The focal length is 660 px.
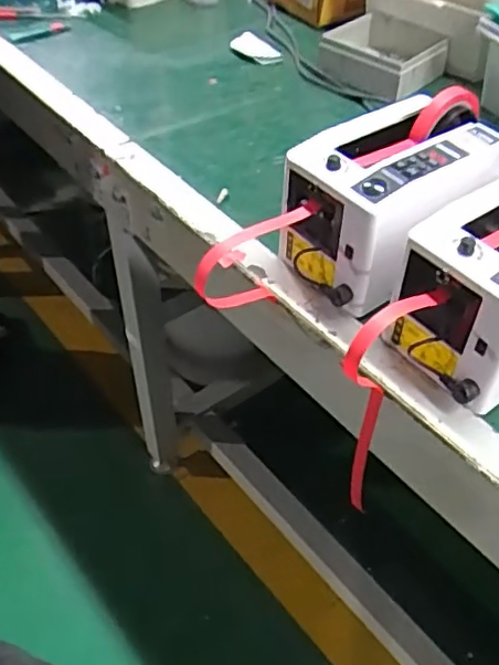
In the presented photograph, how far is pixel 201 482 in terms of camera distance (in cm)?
136.9

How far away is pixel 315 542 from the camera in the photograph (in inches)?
48.80

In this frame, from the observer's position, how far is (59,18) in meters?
1.206

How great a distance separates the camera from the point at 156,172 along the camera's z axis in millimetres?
878

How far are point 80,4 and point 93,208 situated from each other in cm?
87.4

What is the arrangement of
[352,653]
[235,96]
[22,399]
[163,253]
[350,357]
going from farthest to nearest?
[22,399] → [352,653] → [235,96] → [163,253] → [350,357]

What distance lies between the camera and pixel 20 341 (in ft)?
5.185

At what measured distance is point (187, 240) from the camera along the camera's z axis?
845 mm

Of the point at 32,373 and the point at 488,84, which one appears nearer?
the point at 488,84

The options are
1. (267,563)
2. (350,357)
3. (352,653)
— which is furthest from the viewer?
(267,563)

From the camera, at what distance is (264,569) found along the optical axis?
50.51 inches

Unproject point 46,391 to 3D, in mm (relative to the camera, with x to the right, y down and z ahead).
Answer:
(-449, 133, 1510)

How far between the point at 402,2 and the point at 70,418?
1047 mm

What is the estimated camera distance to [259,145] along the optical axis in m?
0.956

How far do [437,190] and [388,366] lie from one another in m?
0.175

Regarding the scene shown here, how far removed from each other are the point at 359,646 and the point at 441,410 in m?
0.745

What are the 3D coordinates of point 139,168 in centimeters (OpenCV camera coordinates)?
(-14.3, -21.4, 89.1)

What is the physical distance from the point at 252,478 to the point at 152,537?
0.259 metres

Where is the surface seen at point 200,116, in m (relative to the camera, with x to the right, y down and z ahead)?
(-0.074, -0.327, 1.031)

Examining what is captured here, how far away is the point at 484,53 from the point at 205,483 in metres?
0.942

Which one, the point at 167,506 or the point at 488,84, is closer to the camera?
the point at 488,84

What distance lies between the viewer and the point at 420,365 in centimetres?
63.2

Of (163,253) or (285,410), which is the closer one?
(163,253)
